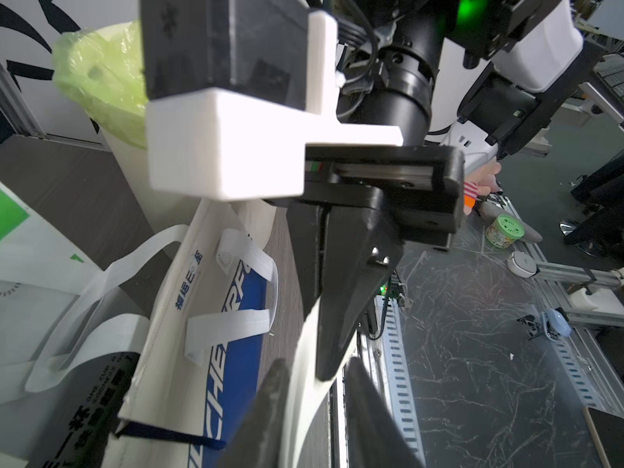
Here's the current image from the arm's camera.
**Question:** Estimate how far the spot at (396, 55) lies from the spot at (1, 454) in the physical scene.
**Answer:** The distance of the spot at (1, 454) from the spot at (396, 55) is about 364mm.

**Question:** I'd like the distance from the camera to the spot at (168, 313).
**Answer:** The range from the camera to the spot at (168, 313) is 193mm.

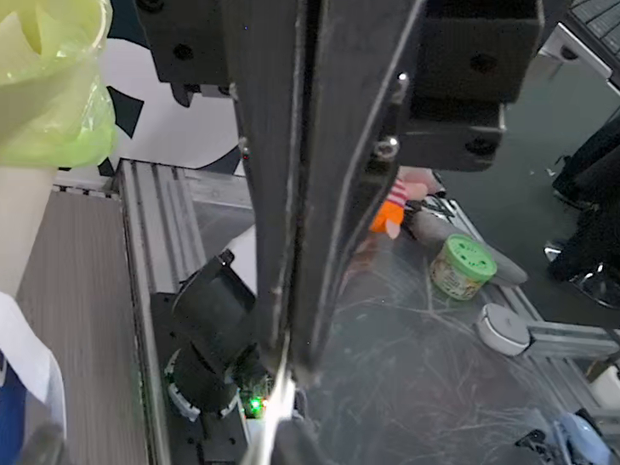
**Question:** Estimate how far the spot at (270, 247) lies from the spot at (459, 31) in the physical scene.
**Answer:** The distance of the spot at (459, 31) from the spot at (270, 247) is about 74mm.

**Question:** I'd like the distance from the camera to the spot at (270, 247).
**Answer:** The range from the camera to the spot at (270, 247) is 115mm.

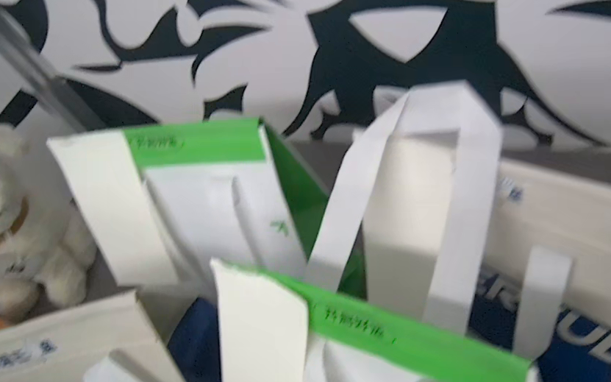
**Question:** Estimate how far the spot at (121, 65) lies from the spot at (526, 178) in the physical scene.
**Answer:** The distance of the spot at (526, 178) from the spot at (121, 65) is about 710mm.

**Question:** I'd like the distance from the camera to the spot at (125, 153).
**Answer:** The range from the camera to the spot at (125, 153) is 447mm.

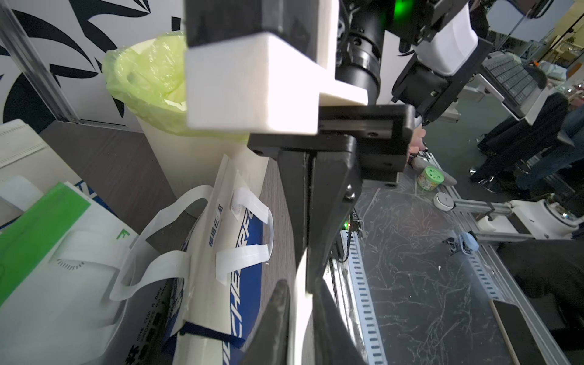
**Question:** Estimate how far the spot at (402, 126) lies from the spot at (514, 220) in the physical scene.
**Answer:** The distance of the spot at (514, 220) from the spot at (402, 126) is about 915mm.

**Question:** I'd like the distance from the camera to the spot at (200, 332).
**Answer:** The range from the camera to the spot at (200, 332) is 178mm.

